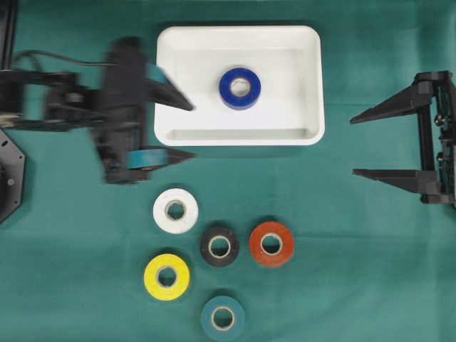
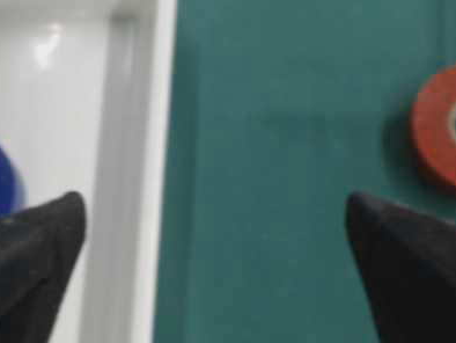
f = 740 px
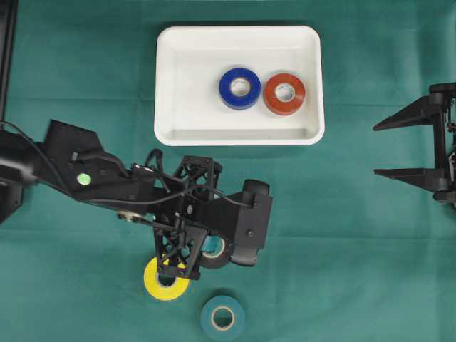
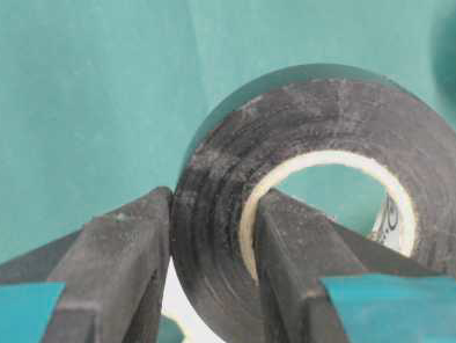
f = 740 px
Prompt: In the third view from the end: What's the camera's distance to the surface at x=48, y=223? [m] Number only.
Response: 0.138

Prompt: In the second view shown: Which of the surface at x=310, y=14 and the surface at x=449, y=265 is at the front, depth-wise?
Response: surface at x=449, y=265

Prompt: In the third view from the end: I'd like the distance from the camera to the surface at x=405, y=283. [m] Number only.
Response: 0.130

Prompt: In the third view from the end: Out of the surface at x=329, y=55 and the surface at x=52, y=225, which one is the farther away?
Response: surface at x=329, y=55

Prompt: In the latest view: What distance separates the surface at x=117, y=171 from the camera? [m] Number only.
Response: 0.293

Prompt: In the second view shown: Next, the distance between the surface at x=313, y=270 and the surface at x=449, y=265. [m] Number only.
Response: 0.278

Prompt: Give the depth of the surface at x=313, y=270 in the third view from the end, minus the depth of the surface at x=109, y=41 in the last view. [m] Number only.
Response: 0.105

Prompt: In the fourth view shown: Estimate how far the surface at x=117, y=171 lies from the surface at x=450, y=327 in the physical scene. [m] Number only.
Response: 0.226

